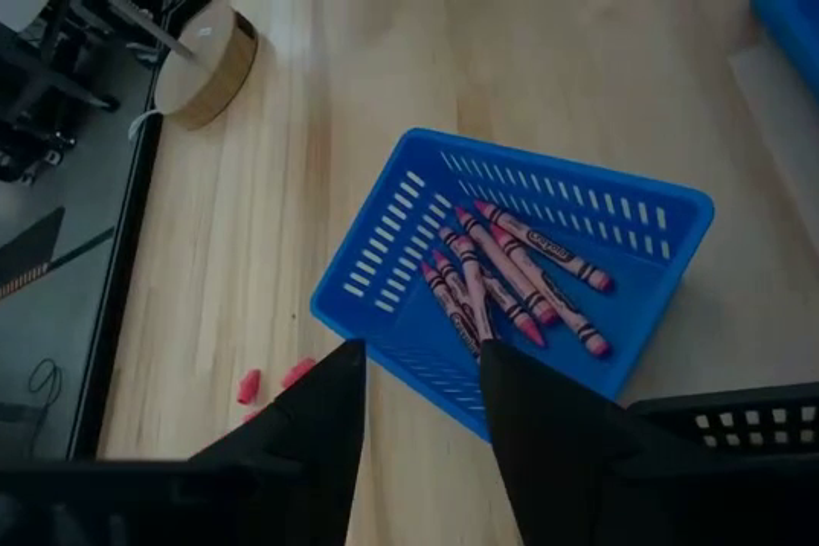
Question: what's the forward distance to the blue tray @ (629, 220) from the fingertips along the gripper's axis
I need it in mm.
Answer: 104

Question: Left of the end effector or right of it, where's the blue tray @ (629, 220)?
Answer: right

